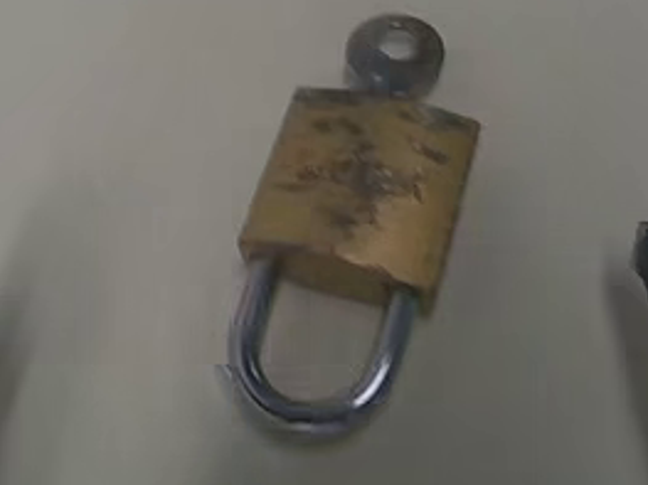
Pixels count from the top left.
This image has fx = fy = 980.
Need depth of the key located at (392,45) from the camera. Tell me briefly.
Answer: Maybe 12.7 centimetres.
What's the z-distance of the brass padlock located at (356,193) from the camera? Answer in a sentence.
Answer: It's roughly 11.0 centimetres from the lens.
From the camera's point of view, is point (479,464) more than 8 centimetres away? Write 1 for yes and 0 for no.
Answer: 1
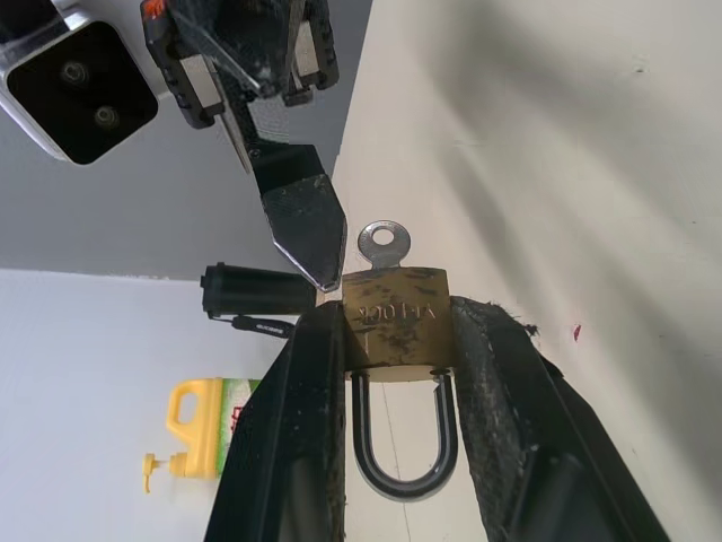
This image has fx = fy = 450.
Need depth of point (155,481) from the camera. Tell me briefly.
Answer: Maybe 64.7 centimetres.
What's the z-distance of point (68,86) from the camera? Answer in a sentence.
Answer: It's roughly 14.5 centimetres from the lens.
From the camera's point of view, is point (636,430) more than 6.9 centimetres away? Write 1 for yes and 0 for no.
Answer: 1
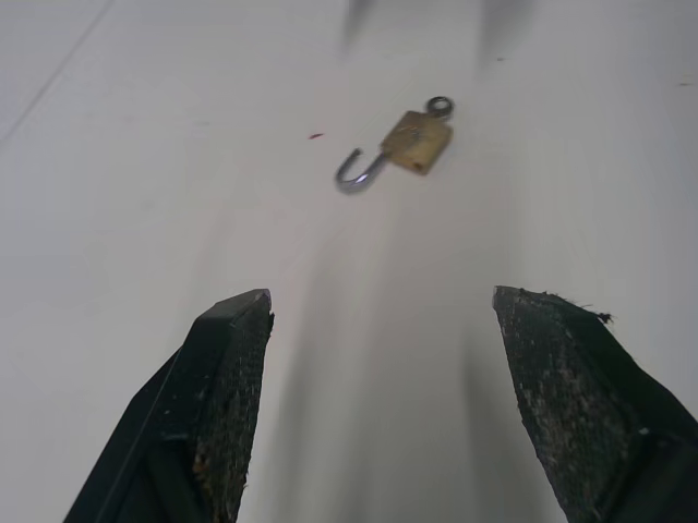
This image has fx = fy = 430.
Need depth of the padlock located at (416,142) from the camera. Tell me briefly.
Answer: Maybe 18.2 centimetres.
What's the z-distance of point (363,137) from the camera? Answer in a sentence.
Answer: It's roughly 19.4 centimetres from the lens.
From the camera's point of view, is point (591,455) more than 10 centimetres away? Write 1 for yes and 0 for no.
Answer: 0
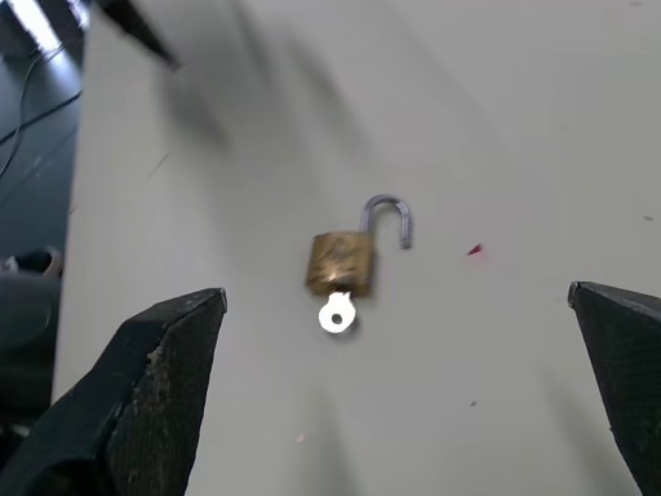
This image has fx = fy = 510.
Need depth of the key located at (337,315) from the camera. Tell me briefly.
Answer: Maybe 18.5 centimetres.
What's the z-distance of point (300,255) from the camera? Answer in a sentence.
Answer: It's roughly 20.4 centimetres from the lens.
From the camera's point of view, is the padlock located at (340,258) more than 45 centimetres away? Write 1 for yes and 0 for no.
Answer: 0
